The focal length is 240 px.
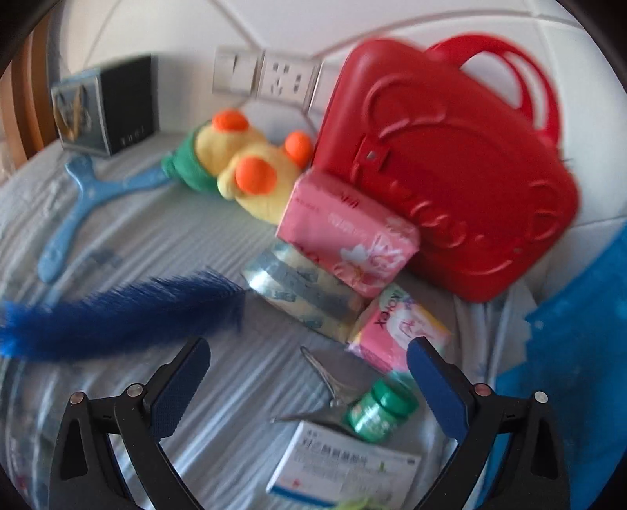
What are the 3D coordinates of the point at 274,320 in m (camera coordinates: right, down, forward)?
(-0.031, 0.049, 0.217)

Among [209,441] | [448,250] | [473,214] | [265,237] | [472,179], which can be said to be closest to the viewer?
[209,441]

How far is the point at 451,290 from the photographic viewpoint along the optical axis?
265mm

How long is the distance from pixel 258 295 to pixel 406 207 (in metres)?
0.17

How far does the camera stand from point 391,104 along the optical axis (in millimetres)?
151

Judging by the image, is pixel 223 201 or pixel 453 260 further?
pixel 223 201

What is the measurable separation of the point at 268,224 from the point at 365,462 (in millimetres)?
264

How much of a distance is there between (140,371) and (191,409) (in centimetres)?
5.6

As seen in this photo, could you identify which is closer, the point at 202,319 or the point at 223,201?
the point at 202,319

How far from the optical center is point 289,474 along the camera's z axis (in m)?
0.13

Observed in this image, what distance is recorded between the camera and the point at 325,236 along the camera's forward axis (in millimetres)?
201

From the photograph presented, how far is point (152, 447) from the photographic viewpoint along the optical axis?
4.0 cm

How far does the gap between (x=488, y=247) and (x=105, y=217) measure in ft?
1.50

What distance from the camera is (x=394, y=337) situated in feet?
0.61

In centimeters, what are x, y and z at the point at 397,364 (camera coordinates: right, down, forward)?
(7.2, 7.8, 17.5)

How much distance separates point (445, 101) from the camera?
13.1 cm

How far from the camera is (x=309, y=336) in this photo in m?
0.22

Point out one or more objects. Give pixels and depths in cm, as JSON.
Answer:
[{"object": "green bottle", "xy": [378, 410], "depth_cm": 14.3}]
